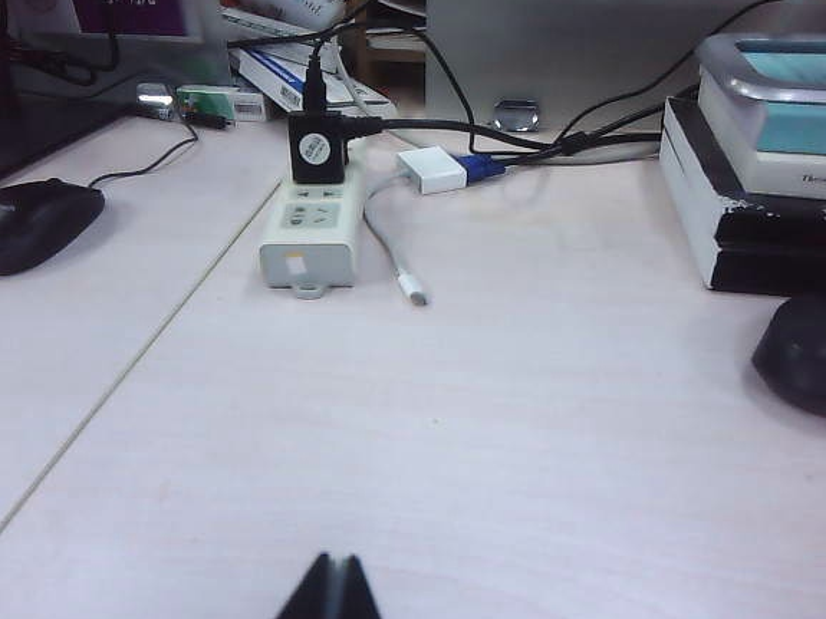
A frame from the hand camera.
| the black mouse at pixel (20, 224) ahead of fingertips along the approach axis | 16.9 cm |
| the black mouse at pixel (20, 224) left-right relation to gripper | left |
